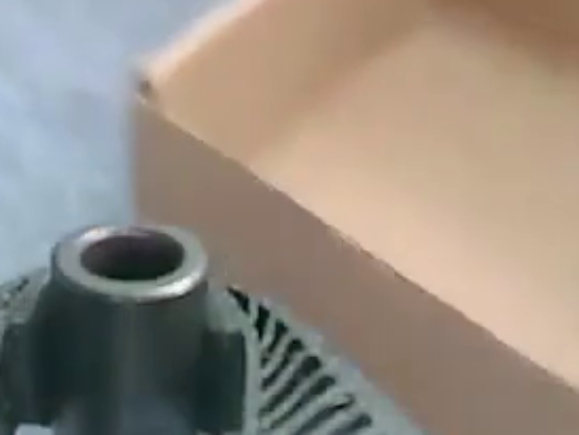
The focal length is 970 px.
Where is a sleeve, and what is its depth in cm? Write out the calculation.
Position in the image: (124, 421)
Edge pixels: (31, 379), (201, 383)
Apparent size = √((201 - 31)² + (383 - 379)²) = 170 px
Real size ≈ 1.9 cm
Depth = focal length · real size / apparent size = 970 · 1.9 / 170 = 10.8 cm
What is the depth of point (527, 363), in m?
0.201
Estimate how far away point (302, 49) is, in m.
0.313
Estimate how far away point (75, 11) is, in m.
0.396
